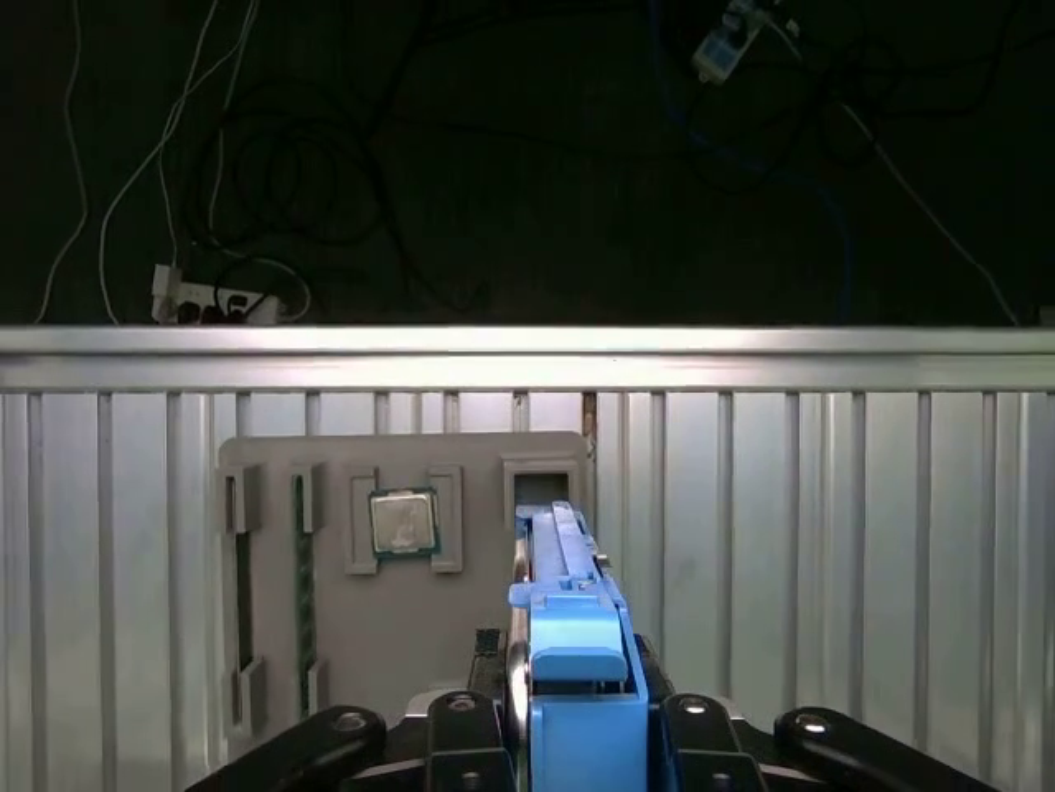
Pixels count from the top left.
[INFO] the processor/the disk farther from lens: The processor
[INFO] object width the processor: 0.037 meters
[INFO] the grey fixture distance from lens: 0.369 meters
